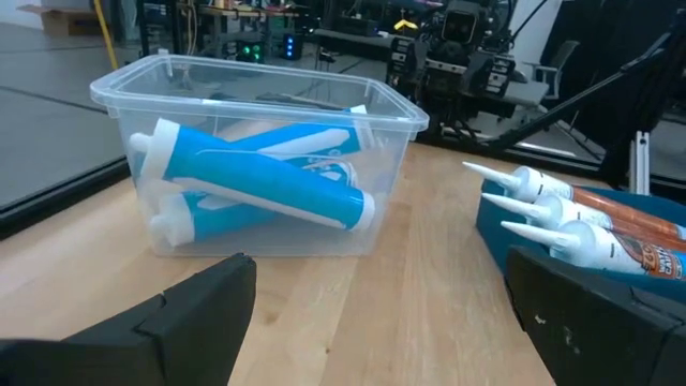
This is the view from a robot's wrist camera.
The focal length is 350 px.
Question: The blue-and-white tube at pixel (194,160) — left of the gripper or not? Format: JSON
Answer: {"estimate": true}

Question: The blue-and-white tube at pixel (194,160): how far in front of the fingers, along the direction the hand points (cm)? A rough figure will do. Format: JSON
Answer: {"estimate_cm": 16}

